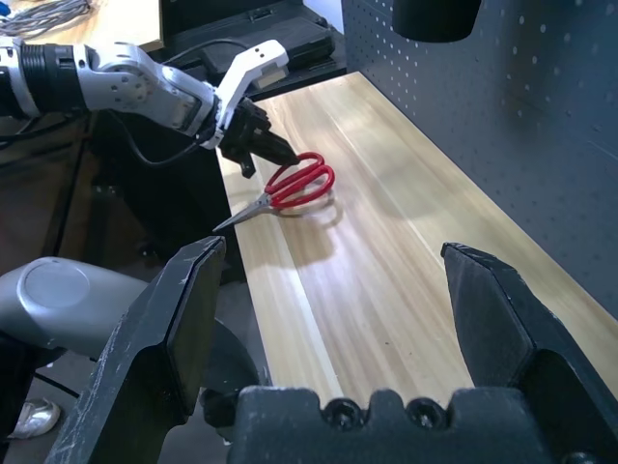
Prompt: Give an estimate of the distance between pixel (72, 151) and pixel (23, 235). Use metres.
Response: 0.60 meters

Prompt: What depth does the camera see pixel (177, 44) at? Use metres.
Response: 1.29 meters

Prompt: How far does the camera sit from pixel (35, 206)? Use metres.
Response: 1.60 meters

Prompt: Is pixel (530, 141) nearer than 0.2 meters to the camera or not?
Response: No

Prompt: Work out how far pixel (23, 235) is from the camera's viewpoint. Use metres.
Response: 1.47 meters

